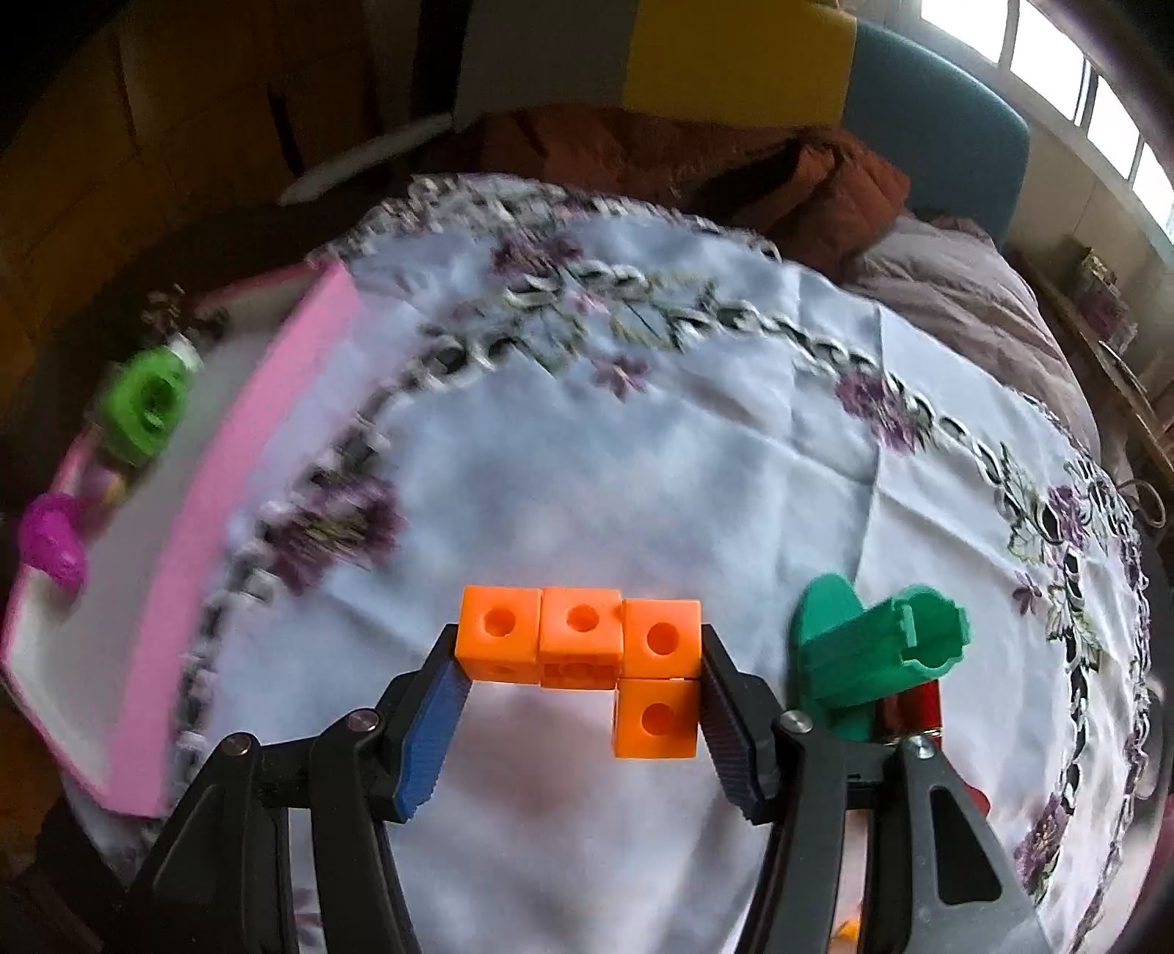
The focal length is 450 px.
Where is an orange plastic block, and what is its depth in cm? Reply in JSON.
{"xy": [580, 634], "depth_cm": 10.0}
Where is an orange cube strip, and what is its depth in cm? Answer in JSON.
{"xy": [662, 630], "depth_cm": 10.3}
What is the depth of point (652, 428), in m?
0.187
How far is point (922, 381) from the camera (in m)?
0.221
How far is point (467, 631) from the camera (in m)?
0.102
